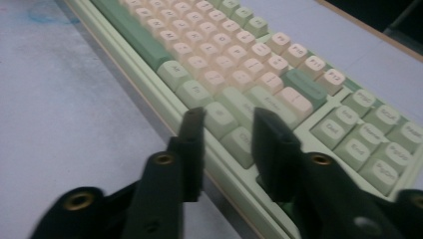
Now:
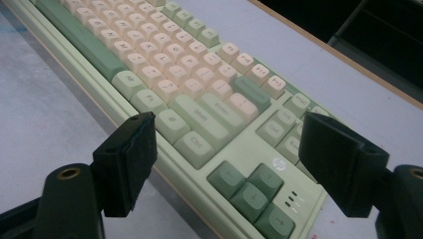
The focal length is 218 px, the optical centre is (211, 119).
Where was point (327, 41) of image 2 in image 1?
[382, 32]
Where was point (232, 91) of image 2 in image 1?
[284, 84]
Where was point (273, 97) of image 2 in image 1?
[330, 92]
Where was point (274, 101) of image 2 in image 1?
[331, 97]
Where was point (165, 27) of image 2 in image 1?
[210, 16]
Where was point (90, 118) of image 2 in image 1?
[135, 108]
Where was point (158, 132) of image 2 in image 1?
[204, 127]
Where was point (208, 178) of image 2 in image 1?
[257, 179]
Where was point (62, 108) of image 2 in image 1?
[109, 97]
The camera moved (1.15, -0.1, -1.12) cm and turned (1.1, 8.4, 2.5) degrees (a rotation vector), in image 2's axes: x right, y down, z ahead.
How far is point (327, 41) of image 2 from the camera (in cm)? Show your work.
Same point in image 1: (382, 32)
Lens distortion: small
With the camera's turn undone = (382, 32) rotated by (-1.1, -8.4, -2.5) degrees = (331, 39)
Shift in x = 331 − 327 = 4 px, too small to triangulate
Depth ≈ 149.3 cm
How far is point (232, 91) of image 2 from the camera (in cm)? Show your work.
Same point in image 1: (284, 84)
Lens distortion: small
With the camera's turn undone = (284, 84) rotated by (-1.1, -8.4, -2.5) degrees = (248, 87)
Shift in x = 248 − 232 = 16 px
Pixels from centre = 248 − 211 = 37 px
Depth = (focal length × move right − pixels from centre × move ahead) / shift = (218 × 1.15 − 37 × (-1.12)) / 16 = (250.7 − (-41.44)) / 16 = 292.14 / 16 = 18.3 cm
